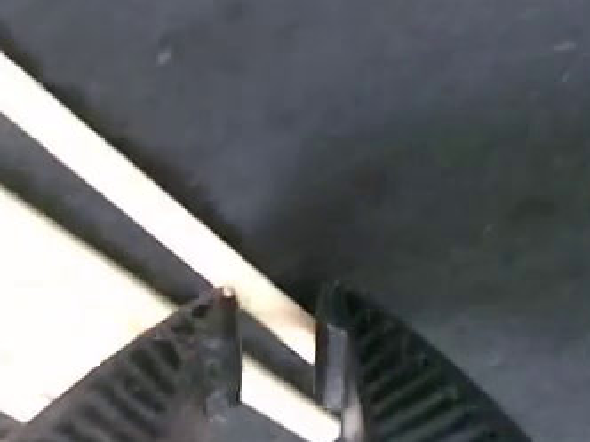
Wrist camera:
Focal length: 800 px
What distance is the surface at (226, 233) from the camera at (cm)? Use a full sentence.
From where the picture was taken, the surface at (226, 233) is about 12.2 cm away.

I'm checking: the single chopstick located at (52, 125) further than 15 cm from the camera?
No

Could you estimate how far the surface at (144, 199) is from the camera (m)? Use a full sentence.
The surface at (144, 199) is at a depth of 0.120 m.

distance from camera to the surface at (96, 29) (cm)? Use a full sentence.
The surface at (96, 29) lies at roughly 10.6 cm from the camera.

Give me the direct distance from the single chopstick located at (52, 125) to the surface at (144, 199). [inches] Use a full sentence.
The distance separating the single chopstick located at (52, 125) and the surface at (144, 199) is roughly 0.7 in.

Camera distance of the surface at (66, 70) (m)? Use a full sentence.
The surface at (66, 70) lies at roughly 0.109 m from the camera.

